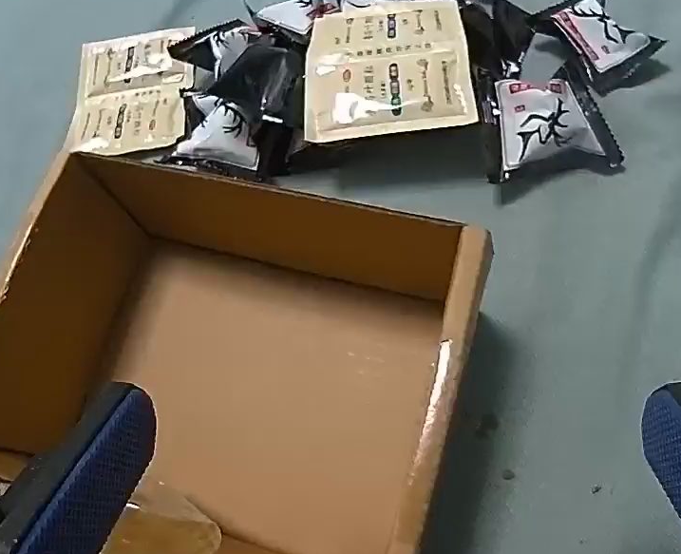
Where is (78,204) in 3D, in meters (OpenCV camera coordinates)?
(-0.114, -0.029, 0.236)

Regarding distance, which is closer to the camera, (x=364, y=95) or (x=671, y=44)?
(x=364, y=95)

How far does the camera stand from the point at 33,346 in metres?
0.224

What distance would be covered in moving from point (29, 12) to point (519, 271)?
1.431 feet

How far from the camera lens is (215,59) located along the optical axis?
29.4 centimetres

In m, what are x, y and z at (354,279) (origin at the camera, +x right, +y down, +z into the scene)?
(0.006, 0.001, 0.251)

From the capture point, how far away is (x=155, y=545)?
169 mm

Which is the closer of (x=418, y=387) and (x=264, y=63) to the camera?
(x=418, y=387)

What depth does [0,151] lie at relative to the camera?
0.338 metres

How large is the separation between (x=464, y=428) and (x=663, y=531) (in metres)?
0.093

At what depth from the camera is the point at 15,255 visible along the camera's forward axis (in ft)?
0.687

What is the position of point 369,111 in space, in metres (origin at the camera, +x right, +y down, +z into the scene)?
(0.013, -0.073, 0.253)

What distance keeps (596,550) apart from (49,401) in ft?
0.775

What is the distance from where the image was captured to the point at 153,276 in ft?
0.919

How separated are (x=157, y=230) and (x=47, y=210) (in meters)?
0.064

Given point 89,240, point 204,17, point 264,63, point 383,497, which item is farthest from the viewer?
point 204,17

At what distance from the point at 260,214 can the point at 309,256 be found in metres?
0.032

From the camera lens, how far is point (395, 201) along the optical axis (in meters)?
0.273

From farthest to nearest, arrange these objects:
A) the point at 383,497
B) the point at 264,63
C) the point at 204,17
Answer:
the point at 204,17
the point at 264,63
the point at 383,497

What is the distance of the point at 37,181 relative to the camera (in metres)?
0.320

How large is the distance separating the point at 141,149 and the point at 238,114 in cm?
7.0

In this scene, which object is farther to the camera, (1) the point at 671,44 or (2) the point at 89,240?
(1) the point at 671,44

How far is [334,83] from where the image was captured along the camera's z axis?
0.859ft
